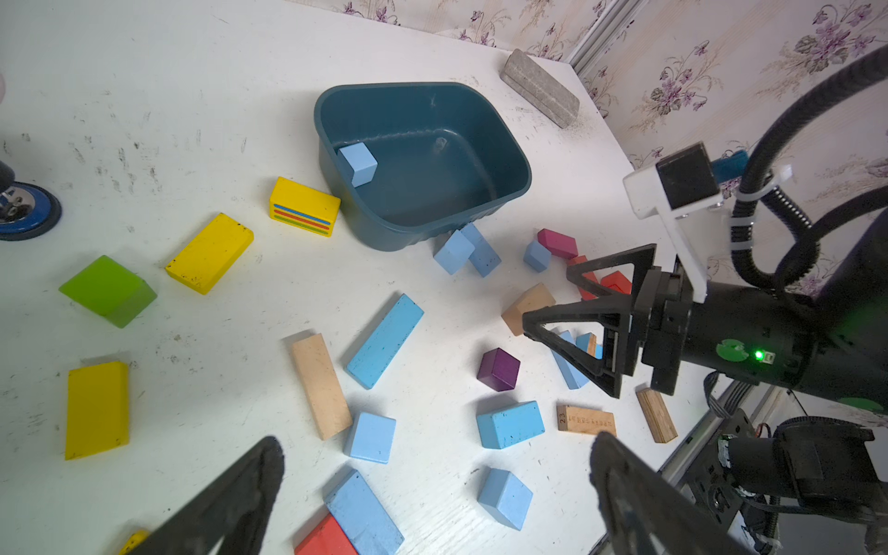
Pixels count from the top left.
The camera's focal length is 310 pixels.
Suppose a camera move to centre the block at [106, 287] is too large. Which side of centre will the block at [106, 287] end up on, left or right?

right

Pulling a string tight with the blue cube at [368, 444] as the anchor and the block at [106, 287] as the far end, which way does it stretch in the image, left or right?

left

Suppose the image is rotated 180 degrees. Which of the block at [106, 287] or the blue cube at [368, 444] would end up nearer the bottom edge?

the block

